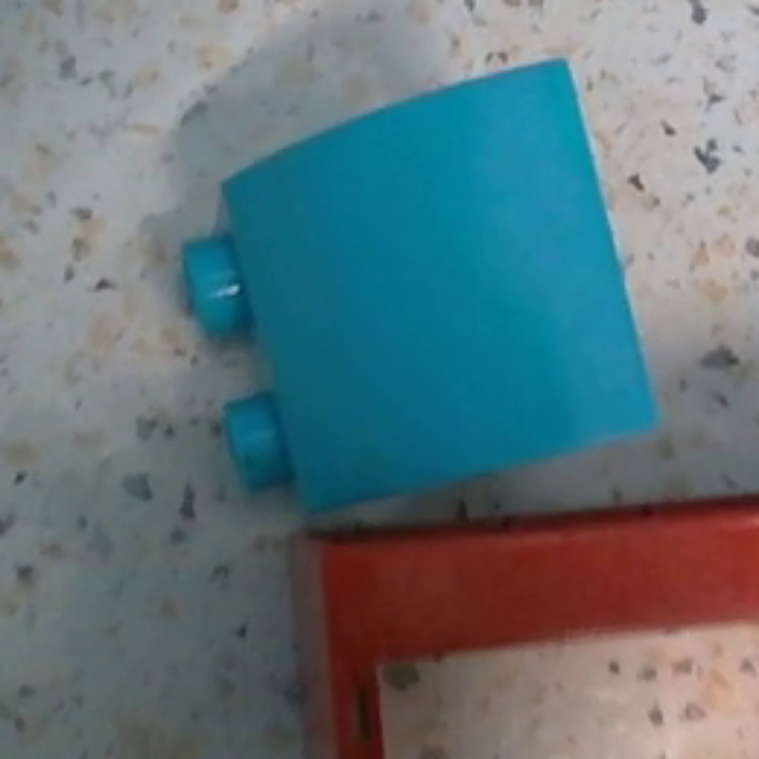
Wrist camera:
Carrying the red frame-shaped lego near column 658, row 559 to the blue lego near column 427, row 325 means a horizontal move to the left in the frame.
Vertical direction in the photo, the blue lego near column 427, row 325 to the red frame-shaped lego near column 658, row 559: down.
